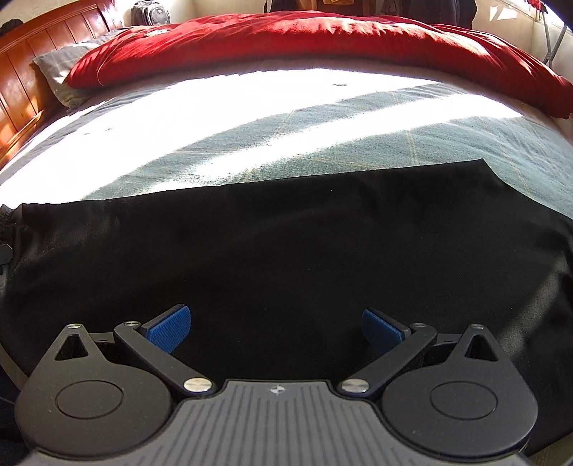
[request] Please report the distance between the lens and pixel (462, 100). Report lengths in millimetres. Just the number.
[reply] 364
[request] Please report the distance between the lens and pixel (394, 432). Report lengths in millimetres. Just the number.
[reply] 41
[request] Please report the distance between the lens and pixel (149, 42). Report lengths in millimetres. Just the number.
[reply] 630
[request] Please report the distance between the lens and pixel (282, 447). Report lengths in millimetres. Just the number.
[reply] 39
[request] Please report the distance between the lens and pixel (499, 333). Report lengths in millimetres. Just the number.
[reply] 129
